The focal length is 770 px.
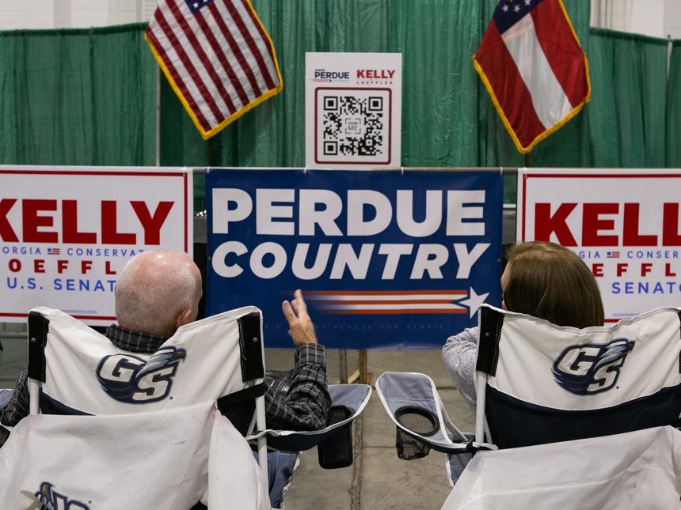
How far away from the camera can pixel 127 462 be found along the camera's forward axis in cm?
185

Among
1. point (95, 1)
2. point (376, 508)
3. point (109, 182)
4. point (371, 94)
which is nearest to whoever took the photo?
point (376, 508)

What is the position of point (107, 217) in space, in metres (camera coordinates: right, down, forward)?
(-1.30, -0.21, 4.35)

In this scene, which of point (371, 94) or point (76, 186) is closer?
point (76, 186)

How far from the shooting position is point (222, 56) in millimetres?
7297

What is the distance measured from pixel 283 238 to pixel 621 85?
4.92 meters

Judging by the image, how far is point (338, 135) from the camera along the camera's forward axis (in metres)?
6.77

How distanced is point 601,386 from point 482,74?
5.71m

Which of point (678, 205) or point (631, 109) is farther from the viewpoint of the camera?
point (631, 109)

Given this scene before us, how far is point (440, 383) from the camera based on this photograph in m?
5.49

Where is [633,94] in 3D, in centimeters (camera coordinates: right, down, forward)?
(295, -162, 769)

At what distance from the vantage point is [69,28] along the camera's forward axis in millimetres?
8291

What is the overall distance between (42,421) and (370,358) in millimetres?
4513

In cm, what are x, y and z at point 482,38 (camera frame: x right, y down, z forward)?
(136, -207, 731)

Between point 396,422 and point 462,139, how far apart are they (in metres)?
5.70

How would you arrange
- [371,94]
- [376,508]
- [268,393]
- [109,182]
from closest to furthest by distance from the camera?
1. [268,393]
2. [376,508]
3. [109,182]
4. [371,94]

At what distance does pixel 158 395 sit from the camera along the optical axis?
6.17 ft

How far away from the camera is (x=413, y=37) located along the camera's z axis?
742 cm

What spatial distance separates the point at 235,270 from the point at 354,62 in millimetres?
3073

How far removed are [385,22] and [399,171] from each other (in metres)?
3.68

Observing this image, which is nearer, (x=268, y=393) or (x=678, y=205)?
(x=268, y=393)

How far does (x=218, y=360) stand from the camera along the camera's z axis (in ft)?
6.27

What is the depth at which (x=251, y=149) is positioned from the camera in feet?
25.3
